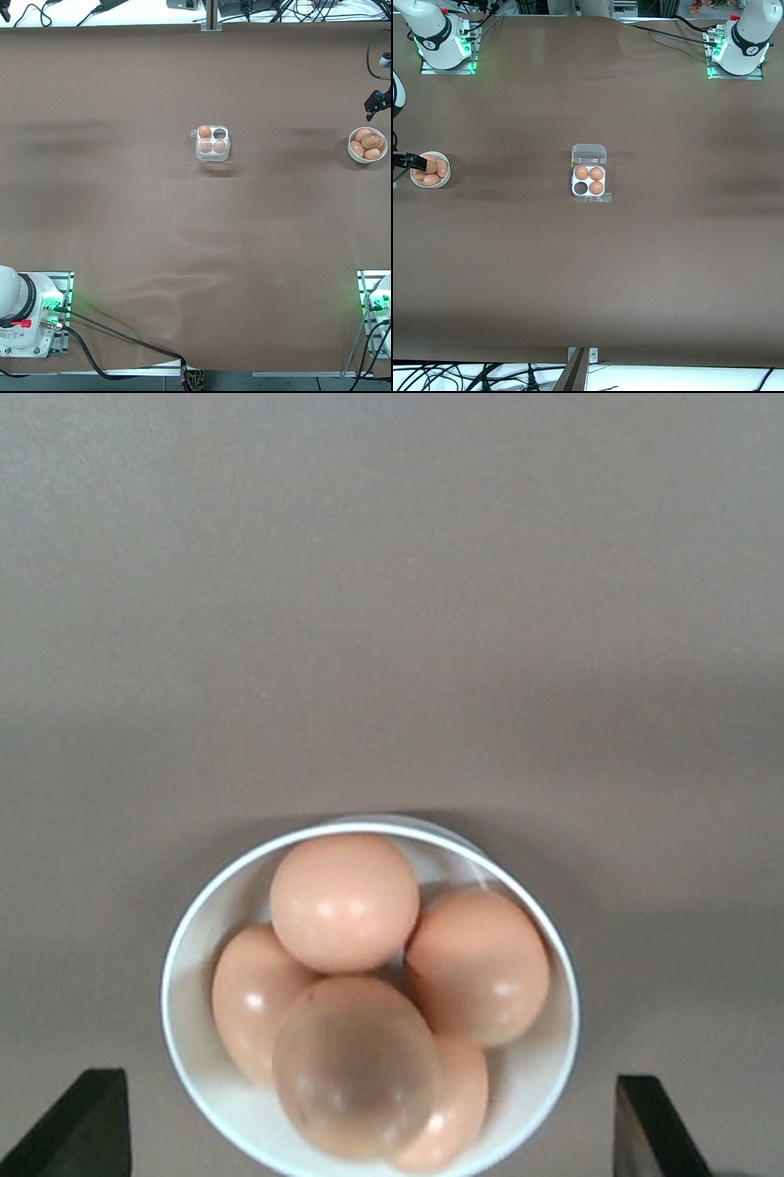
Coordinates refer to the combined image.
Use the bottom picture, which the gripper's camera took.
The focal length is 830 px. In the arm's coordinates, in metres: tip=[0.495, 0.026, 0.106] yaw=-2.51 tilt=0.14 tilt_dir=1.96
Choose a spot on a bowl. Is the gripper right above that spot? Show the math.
Bowl: at (206, 1063)
Where the gripper would land: (399, 944)
Error right in the picture ≈ -0.061 m
Error up in the picture ≈ -0.046 m
Picture right, in the arm's axes = (cos(yaw), sin(yaw)) = (cos(-2.51), sin(-2.51)) = (-0.807, -0.590)
Picture up, in the arm's axes = (-sin(yaw), cos(yaw)) = (0.590, -0.807)
Move = error right × picture right + error up × picture up = -0.061 × (-0.807, -0.590) + (-0.046) × (0.590, -0.807) = (0.022, 0.073) m
Target = tip + move = (0.495, 0.026) + (0.022, 0.073) = (0.517, 0.099) m
Length of the move = √(0.022² + 0.073²) = 0.076 m
Lined up (within 0.02 m)? 0.076 ≥ 0.02, so no
